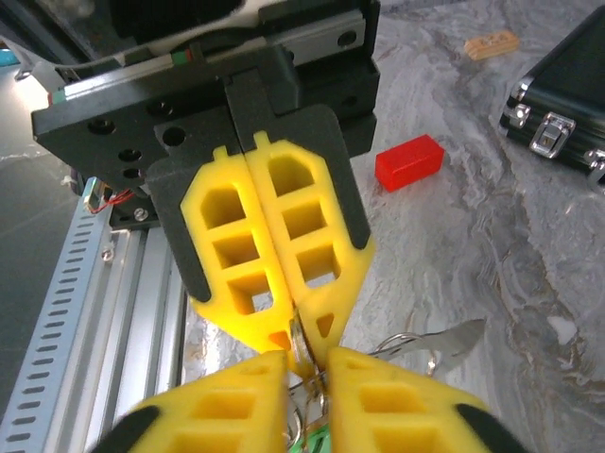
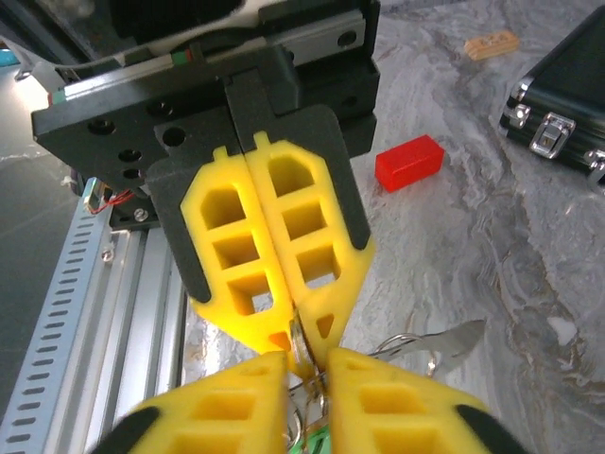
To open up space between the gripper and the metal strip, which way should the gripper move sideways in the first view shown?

Right.

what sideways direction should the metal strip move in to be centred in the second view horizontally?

Right.

